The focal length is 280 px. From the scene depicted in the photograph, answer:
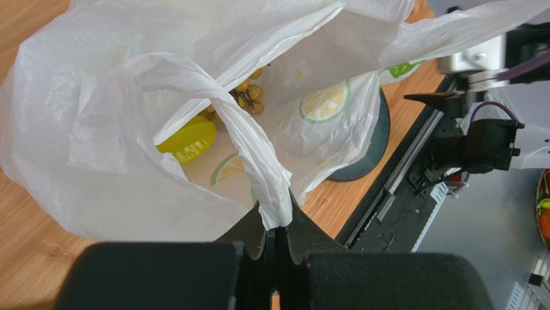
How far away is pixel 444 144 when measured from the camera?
55.2 cm

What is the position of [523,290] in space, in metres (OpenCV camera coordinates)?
(0.613, 0.333, 0.695)

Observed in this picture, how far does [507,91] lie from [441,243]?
462 mm

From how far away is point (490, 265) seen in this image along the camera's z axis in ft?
2.114

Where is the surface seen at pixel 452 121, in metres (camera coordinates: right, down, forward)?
(0.380, -0.079, 0.609)

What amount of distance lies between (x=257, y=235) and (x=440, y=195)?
612 millimetres

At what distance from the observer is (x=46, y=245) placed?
304 mm

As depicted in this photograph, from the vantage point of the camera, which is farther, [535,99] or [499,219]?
[535,99]

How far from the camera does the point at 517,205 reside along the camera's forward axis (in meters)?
0.708

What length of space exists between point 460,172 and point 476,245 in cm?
18.1

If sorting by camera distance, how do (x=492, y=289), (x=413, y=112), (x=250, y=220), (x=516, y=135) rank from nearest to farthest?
1. (x=250, y=220)
2. (x=516, y=135)
3. (x=413, y=112)
4. (x=492, y=289)

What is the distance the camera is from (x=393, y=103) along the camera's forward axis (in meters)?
0.549

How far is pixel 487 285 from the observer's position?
2.081 ft

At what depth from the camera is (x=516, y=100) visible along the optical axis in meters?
0.737

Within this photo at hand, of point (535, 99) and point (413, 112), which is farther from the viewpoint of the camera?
point (535, 99)

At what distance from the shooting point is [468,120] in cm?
63.6

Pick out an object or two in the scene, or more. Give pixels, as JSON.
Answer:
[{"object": "bag", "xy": [97, 129]}]

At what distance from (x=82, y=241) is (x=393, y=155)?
514mm
